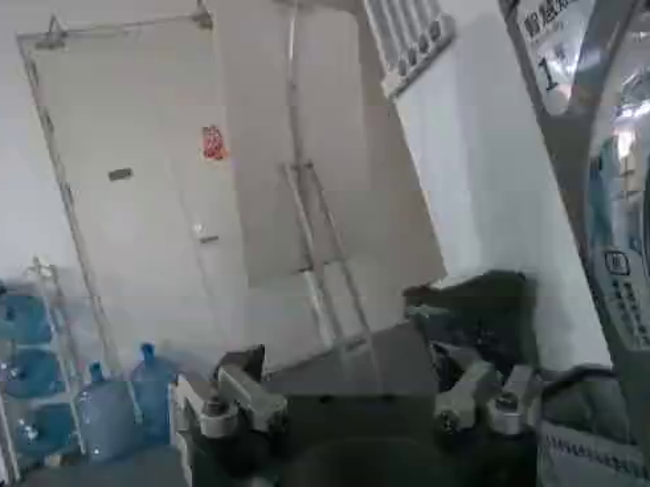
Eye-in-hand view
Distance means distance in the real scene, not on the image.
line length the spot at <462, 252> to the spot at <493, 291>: 0.29 m
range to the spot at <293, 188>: 1.30 m
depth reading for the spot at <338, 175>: 1.38 m
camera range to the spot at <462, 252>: 1.55 m
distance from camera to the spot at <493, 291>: 1.28 m
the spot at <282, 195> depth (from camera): 1.28 m
